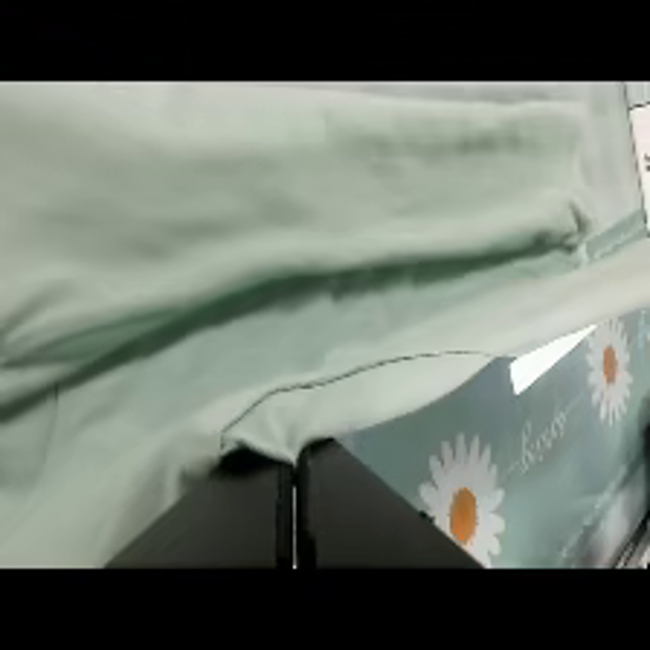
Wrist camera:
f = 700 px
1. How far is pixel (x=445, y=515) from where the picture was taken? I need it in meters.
The depth is 0.492 m.
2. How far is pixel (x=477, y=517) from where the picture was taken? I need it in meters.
The depth is 0.522 m.
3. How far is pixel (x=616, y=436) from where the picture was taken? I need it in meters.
The depth is 0.725 m.
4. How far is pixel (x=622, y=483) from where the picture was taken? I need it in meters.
The depth is 0.728 m.
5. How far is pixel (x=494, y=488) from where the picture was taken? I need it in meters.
The depth is 0.542 m.
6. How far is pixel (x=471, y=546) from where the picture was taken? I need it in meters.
The depth is 0.515 m.
